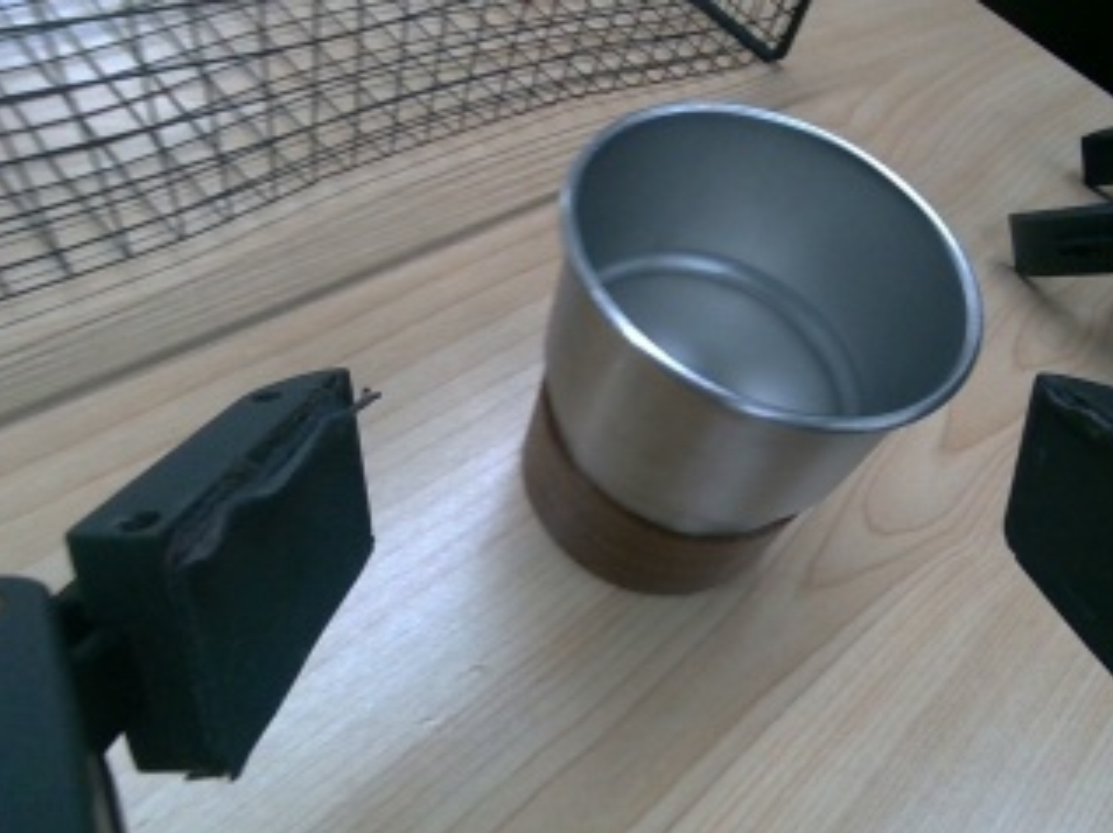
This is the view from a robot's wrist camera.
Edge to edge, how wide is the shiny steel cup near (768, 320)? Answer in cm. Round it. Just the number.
9
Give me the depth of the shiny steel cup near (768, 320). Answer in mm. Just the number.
186
